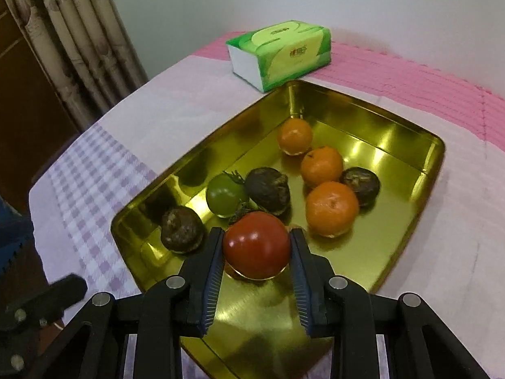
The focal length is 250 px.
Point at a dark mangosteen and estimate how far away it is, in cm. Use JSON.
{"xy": [267, 187], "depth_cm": 19.6}
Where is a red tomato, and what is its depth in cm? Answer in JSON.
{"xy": [256, 245], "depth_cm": 10.2}
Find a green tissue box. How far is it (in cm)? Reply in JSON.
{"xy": [279, 53], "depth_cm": 31.6}
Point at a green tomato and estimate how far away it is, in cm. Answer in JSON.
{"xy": [226, 194], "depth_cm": 20.5}
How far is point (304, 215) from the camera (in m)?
0.21
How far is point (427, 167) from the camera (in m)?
0.20
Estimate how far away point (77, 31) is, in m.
0.73
